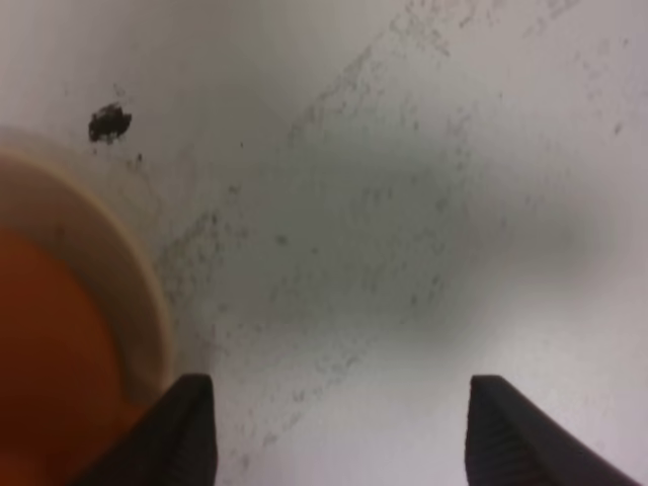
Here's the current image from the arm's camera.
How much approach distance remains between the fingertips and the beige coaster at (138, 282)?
5.8 cm.
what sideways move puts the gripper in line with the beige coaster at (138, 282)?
Left by 5.8 cm.
